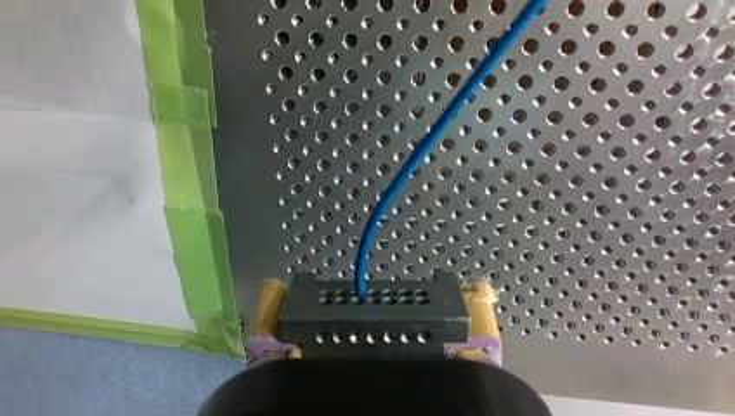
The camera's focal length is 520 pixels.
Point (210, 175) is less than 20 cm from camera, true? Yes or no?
no
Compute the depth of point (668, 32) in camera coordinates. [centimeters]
The estimated depth of point (668, 32) from the camera is 27.3 cm.
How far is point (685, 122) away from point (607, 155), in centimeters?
In the real scene, point (685, 122) and point (607, 155) are separated by 4.3 cm, point to point.
